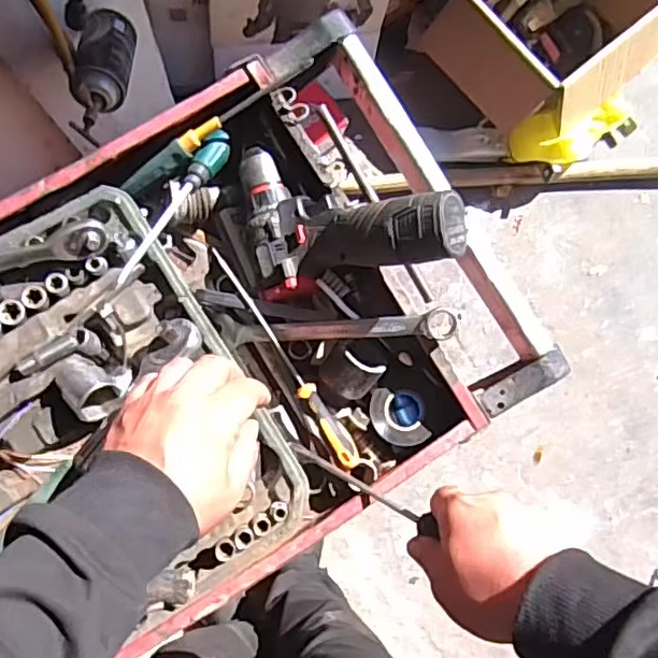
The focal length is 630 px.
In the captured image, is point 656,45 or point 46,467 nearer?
point 46,467

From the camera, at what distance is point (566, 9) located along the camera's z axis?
1.296m

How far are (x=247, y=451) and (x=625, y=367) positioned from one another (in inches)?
46.70

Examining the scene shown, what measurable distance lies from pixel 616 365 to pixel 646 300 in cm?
16.6

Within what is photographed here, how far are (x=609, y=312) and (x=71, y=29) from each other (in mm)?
1186

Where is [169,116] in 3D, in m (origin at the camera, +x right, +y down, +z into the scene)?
(-0.137, -0.182, 0.540)

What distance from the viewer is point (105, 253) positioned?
551mm

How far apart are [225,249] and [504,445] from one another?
3.191 ft

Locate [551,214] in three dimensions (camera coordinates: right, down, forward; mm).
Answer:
(498, -257, 1410)

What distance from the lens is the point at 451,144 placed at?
1.373 metres

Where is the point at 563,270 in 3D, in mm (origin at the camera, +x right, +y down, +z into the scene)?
(524, -131, 1401)

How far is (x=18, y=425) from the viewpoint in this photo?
53.9 centimetres

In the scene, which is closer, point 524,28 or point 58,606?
point 58,606

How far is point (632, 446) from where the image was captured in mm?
1397

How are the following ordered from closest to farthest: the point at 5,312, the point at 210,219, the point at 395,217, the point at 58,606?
the point at 58,606 → the point at 395,217 → the point at 5,312 → the point at 210,219

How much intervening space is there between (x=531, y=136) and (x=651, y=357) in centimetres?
56.4

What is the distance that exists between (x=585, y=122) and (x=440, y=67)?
0.316m

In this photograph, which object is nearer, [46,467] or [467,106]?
[46,467]

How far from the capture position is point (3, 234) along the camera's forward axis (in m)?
0.533

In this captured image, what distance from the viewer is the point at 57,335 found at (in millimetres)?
544

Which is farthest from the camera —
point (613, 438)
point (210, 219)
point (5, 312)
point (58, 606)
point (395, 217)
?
point (613, 438)

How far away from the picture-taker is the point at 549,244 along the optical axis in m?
1.405

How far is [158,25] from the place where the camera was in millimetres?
1133
